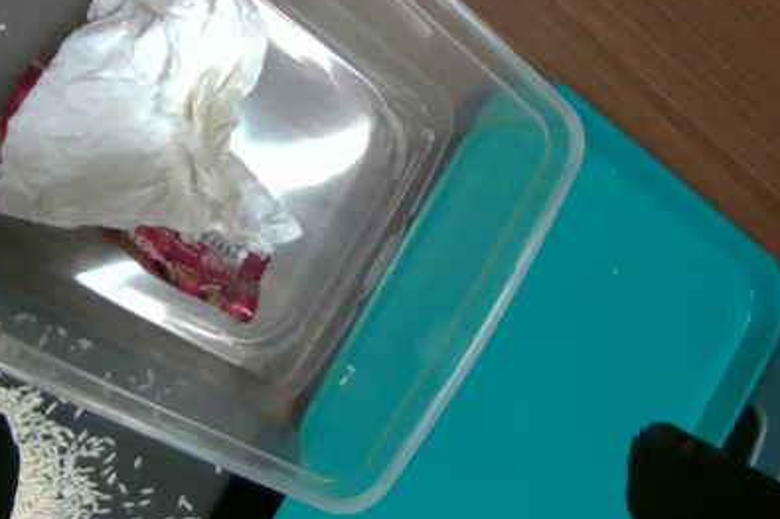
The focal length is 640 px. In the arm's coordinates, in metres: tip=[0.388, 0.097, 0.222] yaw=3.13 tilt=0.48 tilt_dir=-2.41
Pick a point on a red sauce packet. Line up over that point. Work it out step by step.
Red sauce packet: at (208, 267)
Where the gripper would land: (168, 243)
Gap right in the image ≈ 0.017 m
Gap up in the image ≈ -0.012 m
Image right, in the arm's axes = (cos(yaw), sin(yaw)) = (cos(3.13), sin(3.13)) = (-1.000, 0.012)
Image up, in the arm's axes = (-sin(yaw), cos(yaw)) = (-0.012, -1.000)
Move = gap right × image right + gap up × image up = 0.017 × (-1.000, 0.012) + (-0.012) × (-0.012, -1.000) = (-0.017, 0.012) m
New position = tip + move = (0.388, 0.097) + (-0.017, 0.012) = (0.371, 0.109) m
Length of the move = √((-0.017)² + 0.012²) = 0.021 m
Lined up already (within 0.02 m)? 0.021 ≥ 0.02, so no
